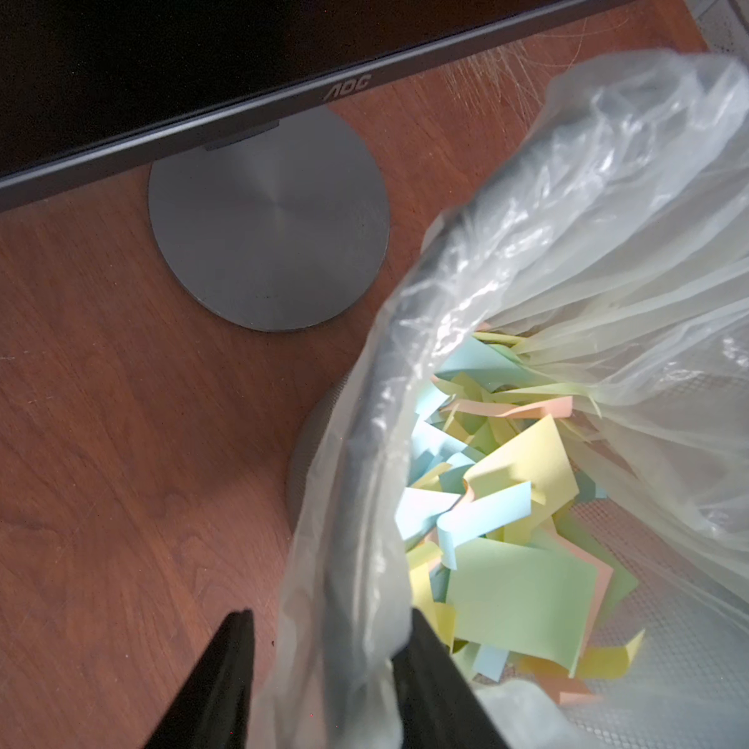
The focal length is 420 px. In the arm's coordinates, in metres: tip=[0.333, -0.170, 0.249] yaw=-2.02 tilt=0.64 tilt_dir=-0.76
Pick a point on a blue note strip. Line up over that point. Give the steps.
Blue note strip: pixel (495, 510)
Spot straight below the gripper: (330, 615)
Error right in the picture ≈ 0.110 m
Error up in the picture ≈ 0.003 m
Picture right, in the arm's axes = (cos(yaw), sin(yaw)) = (cos(-2.02), sin(-2.02)) = (-0.434, -0.901)
Picture up, in the arm's axes = (-sin(yaw), cos(yaw)) = (0.901, -0.434)
Move = error right * picture right + error up * picture up = 0.110 * (-0.434, -0.901) + 0.003 * (0.901, -0.434) = (-0.045, -0.100) m
Target = tip + move = (0.333, -0.170) + (-0.045, -0.100) = (0.288, -0.270) m
Length of the move = sqrt((-0.045)^2 + (-0.100)^2) = 0.110 m
Lined up already (within 0.02 m)? 0.110 >= 0.02, so no
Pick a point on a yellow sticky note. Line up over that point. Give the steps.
Yellow sticky note: pixel (532, 459)
Spot straight below the gripper: (330, 615)
Error right in the picture ≈ 0.143 m
Error up in the picture ≈ 0.027 m
Picture right, in the arm's axes = (cos(yaw), sin(yaw)) = (cos(-2.02), sin(-2.02)) = (-0.434, -0.901)
Picture up, in the arm's axes = (-sin(yaw), cos(yaw)) = (0.901, -0.434)
Move = error right * picture right + error up * picture up = 0.143 * (-0.434, -0.901) + 0.027 * (0.901, -0.434) = (-0.038, -0.141) m
Target = tip + move = (0.333, -0.170) + (-0.038, -0.141) = (0.295, -0.311) m
Length of the move = sqrt((-0.038)^2 + (-0.141)^2) = 0.146 m
Lined up already (within 0.02 m)? 0.146 >= 0.02, so no
